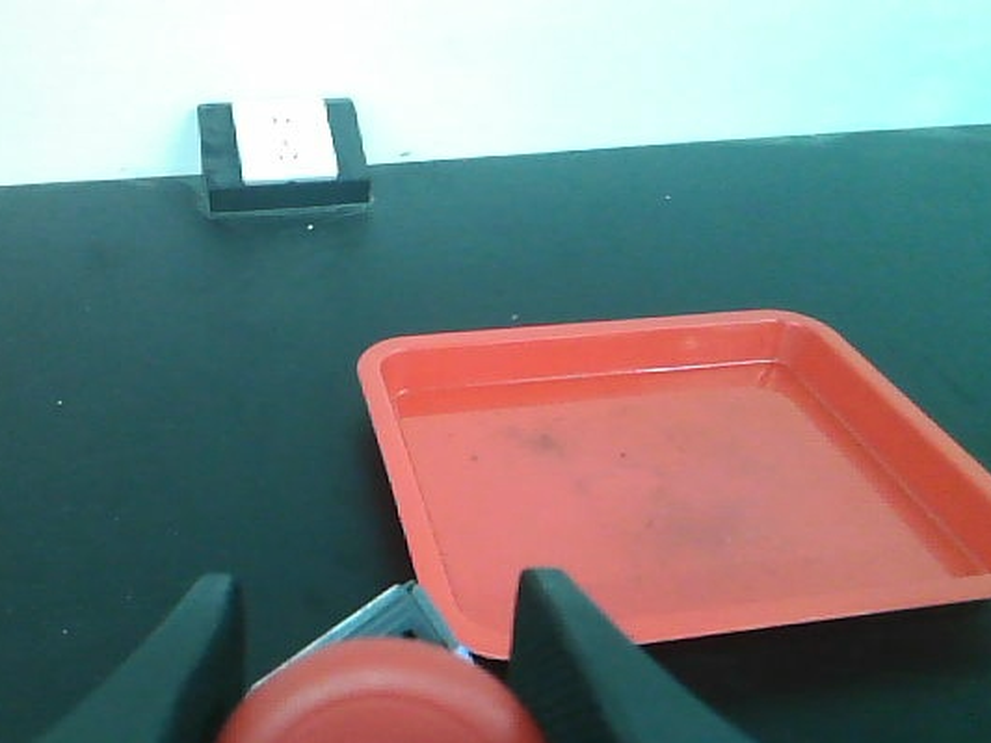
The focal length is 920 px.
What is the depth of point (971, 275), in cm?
77.1
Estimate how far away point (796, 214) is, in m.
0.855
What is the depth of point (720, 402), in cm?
61.2
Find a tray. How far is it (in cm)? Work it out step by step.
Position in the image: (724, 472)
Opposite edges: (396, 502), (959, 445)
Span in the image = sqrt((959 - 396)^2 + (502 - 445)^2) = 566 px
True span ≈ 32.9 cm
Distance from the camera = focal length * true span / span in the image = 920 * 32.9 / 566 = 53.5 cm
